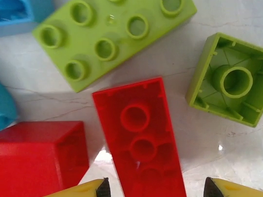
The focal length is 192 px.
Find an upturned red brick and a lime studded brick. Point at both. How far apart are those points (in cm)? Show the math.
Upturned red brick: pixel (141, 142), depth ≈ 9.4 cm
Lime studded brick: pixel (114, 38), depth ≈ 7.9 cm
Gap in the image plane ≈ 4.6 cm
Depth gap = 9.4 − 7.9 = 1.5 cm
Distance = √(gap in the image plane² + depth gap²) = √(4.6² + 1.5²) = 4.8 cm
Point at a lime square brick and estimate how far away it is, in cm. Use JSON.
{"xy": [238, 86], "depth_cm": 8.9}
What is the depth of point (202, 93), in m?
0.100
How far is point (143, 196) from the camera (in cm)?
9.9
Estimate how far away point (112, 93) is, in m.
0.084
